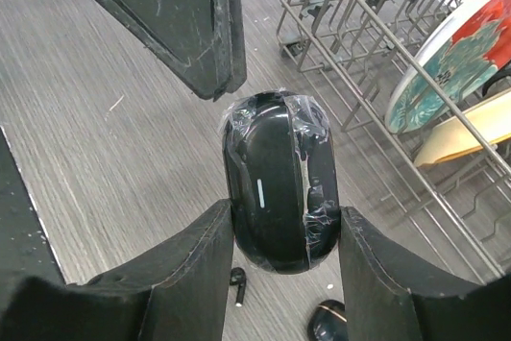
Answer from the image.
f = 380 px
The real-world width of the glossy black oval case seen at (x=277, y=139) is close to 3.7 centimeters.
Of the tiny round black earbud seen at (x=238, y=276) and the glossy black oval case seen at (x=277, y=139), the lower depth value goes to the glossy black oval case.
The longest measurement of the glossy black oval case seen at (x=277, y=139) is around 6.3 centimeters.
